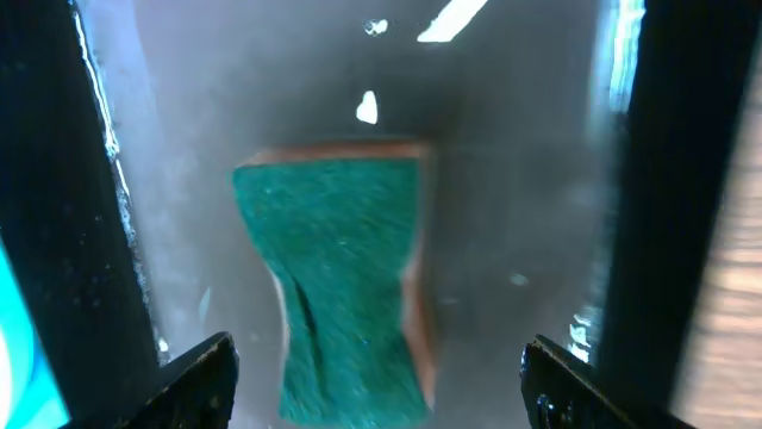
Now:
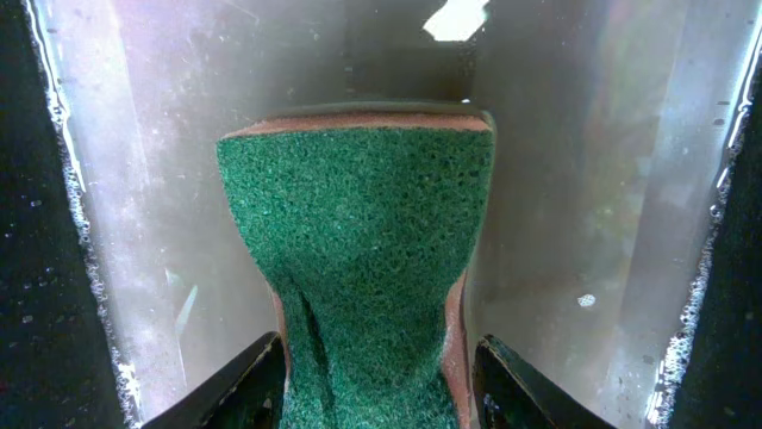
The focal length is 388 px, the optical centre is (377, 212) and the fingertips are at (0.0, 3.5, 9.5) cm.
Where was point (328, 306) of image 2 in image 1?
[313, 286]
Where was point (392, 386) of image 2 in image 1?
[362, 343]
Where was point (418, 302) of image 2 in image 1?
[377, 281]
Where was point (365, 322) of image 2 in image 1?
[339, 297]
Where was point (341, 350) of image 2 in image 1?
[324, 318]
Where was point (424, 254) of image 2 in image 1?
[378, 246]
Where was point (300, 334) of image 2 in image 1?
[295, 307]
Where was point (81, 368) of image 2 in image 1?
[132, 342]
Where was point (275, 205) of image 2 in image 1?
[272, 215]
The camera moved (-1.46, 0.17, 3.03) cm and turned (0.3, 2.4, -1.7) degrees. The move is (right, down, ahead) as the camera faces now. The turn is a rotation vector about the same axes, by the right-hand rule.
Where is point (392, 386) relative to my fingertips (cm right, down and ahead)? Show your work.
Match in image 1: (362, 343)
Lens distortion: small
Corrected for the turn = (362, 343) rotated by (-0.3, -2.4, 1.7) degrees = (342, 345)
Shift in x = 342 - 392 = -50 px
Pixels from centre = 342 - 377 = -35 px
Depth = (focal length * move right - pixels from centre * move ahead) / shift = (388 * (-1.46) - (-35) * 3.03) / (-50) = (-566.48 - (-106.05)) / (-50) = -460.43 / (-50) = 9.2 cm
Right of the camera = (x - centre x) * depth / focal length = (392 - 377) * 9.2 / 388 = 0.4 cm
Down from the camera = (y - centre y) * depth / focal length = (386 - 212) * 9.2 / 388 = 4.1 cm
From the fingertips = (right, down, depth) - fingertips = (0.4, 4.1, 9.2) - (0.0, 3.5, 9.5) = (0.4, 0.6, -0.3) cm
Between the fingers? yes
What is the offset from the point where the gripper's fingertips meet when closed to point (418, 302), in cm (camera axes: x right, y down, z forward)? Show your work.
Match in image 1: (377, 281)
Lens distortion: small
Corrected for the turn = (377, 281) rotated by (-0.3, -2.4, 1.7) degrees = (359, 283)
Shift in x = 359 - 418 = -59 px
Pixels from centre = 359 - 377 = -18 px
Depth = (focal length * move right - pixels from centre * move ahead) / shift = (388 * (-1.46) - (-18) * 3.03) / (-59) = (-566.48 - (-54.54)) / (-59) = -511.94 / (-59) = 8.7 cm
Right of the camera = (x - centre x) * depth / focal length = (418 - 377) * 8.7 / 388 = 0.9 cm
Down from the camera = (y - centre y) * depth / focal length = (302 - 212) * 8.7 / 388 = 2.0 cm
From the fingertips = (right, down, depth) - fingertips = (0.9, 2.0, 8.7) - (0.0, 3.5, 9.5) = (0.9, -1.5, -0.8) cm
Between the fingers? maybe
